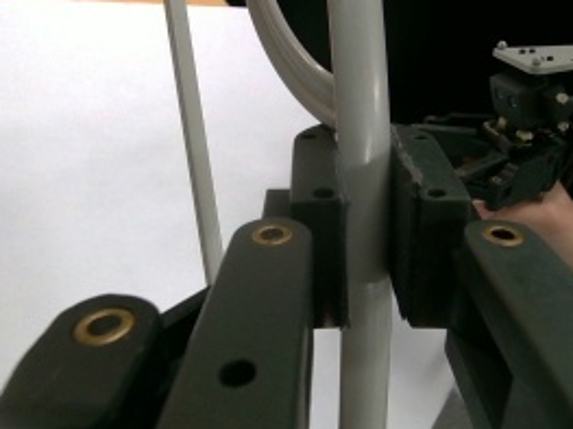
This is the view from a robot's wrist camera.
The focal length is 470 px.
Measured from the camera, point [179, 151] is 41.7 cm away.
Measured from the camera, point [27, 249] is 29.5 cm away.
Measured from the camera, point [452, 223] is 8.2 cm away.
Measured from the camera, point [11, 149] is 33.1 cm away.
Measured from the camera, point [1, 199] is 30.6 cm away.
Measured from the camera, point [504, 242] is 7.3 cm away.
